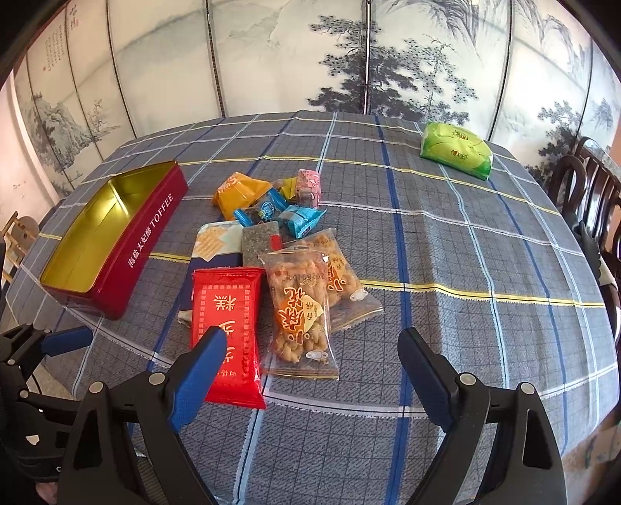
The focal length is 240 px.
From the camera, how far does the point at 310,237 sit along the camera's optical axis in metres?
0.224

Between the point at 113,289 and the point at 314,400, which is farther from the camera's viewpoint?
the point at 113,289

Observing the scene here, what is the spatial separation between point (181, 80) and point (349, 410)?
101.5 centimetres

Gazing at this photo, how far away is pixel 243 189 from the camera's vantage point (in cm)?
25.7

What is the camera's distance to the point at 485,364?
0.501 feet

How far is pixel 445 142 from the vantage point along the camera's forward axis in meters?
0.322

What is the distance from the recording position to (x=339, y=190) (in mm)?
299

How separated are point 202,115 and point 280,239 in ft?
2.687

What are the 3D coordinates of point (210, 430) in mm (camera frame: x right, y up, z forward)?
(-74, -123, 133)

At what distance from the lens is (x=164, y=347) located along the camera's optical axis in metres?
0.173

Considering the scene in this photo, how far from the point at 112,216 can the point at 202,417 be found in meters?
0.369

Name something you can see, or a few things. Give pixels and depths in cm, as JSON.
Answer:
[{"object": "desk", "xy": [466, 272], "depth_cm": 21.3}, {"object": "pink pack", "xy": [309, 187], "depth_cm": 25.2}]

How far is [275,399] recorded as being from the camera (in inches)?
5.96

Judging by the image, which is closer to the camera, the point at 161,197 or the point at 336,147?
the point at 161,197

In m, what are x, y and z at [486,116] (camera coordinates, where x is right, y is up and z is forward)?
(0.616, 0.514, 0.548)

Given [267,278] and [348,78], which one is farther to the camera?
[348,78]

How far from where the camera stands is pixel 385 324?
185 millimetres

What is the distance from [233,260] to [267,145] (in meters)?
0.284
